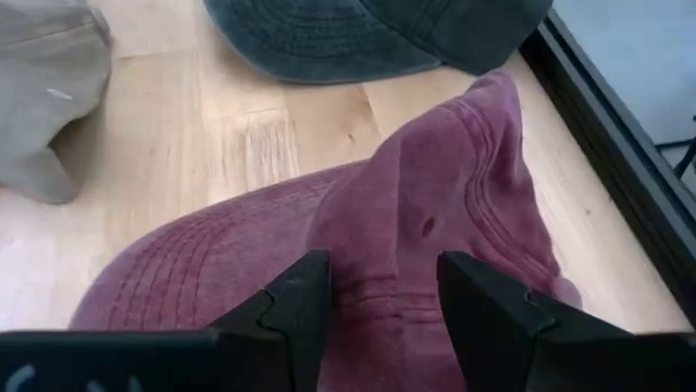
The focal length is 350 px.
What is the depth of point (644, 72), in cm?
153.5
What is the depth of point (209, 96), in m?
0.199
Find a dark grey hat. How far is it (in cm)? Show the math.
Position in the image: (310, 41)
Edges: (230, 41), (521, 41)
Apparent size = 521 - 230 = 291 px
Physical size ~ 16.5 cm
Depth = focal length * physical size / apparent size = 350 * 16.5 / 291 = 19.8 cm
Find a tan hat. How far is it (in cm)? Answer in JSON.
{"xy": [54, 31], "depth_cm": 17.9}
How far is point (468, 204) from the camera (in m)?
0.160
